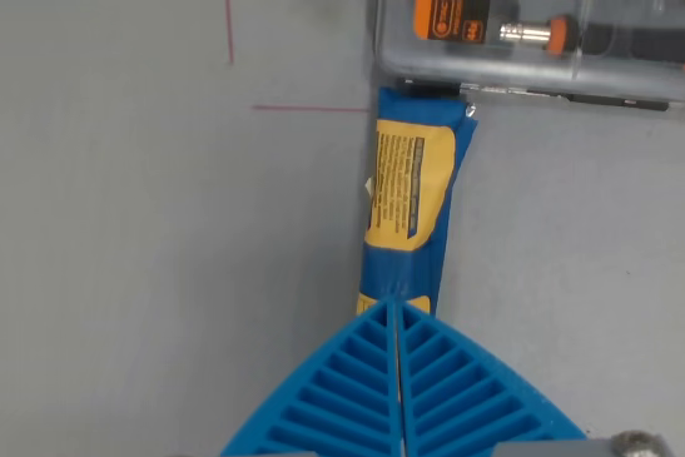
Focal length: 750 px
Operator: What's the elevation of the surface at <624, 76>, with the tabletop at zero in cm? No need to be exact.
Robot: 2
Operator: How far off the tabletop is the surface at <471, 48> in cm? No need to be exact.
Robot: 2
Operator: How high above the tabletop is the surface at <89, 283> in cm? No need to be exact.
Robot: 0
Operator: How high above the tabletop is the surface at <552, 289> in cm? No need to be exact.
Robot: 0
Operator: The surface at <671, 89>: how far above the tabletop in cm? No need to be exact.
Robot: 2
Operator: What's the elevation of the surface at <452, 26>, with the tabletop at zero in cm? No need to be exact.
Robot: 2
